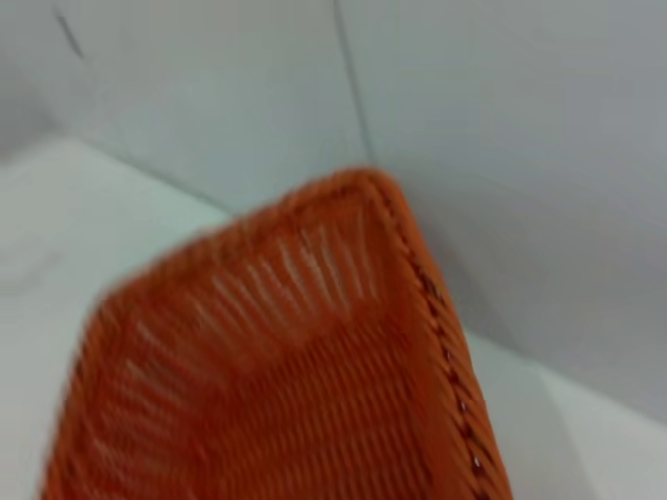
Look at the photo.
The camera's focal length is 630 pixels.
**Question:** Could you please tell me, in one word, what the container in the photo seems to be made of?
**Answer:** Plastic

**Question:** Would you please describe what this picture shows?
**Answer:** An empty orange basket with a woven-look texture sits on a white surface near pale walls or panels, in a slightly blurry view.

**Question:** Is the spot at (48,163) in front of the orange basket at (312,396), as seen from the camera? Return a boolean.
**Answer:** false

**Question:** What distance separates the spot at (500,206) from the orange basket at (312,396)?
**Answer:** 15.9 cm

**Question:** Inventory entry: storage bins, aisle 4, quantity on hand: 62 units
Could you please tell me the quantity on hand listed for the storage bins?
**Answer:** 62 units

**Question:** Need depth of the spot at (34,453) from the camera.
**Answer:** 40.5 cm

